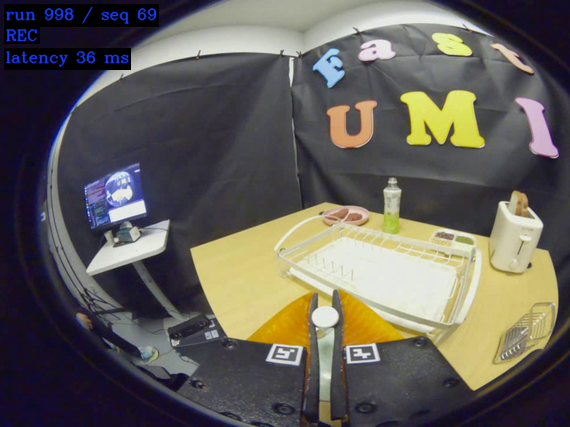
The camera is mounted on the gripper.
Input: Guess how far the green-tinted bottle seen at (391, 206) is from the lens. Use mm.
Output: 560 mm.
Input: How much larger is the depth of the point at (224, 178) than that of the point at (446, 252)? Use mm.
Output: 606 mm.
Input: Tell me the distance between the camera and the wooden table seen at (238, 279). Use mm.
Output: 455 mm.
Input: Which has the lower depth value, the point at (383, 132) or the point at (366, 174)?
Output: The point at (383, 132).
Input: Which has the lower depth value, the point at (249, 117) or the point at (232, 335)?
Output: The point at (232, 335).
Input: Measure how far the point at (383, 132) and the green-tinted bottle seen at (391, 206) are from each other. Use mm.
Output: 459 mm.
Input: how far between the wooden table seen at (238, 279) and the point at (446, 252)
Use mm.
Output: 552 mm.
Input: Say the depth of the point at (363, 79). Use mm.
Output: 698 mm.
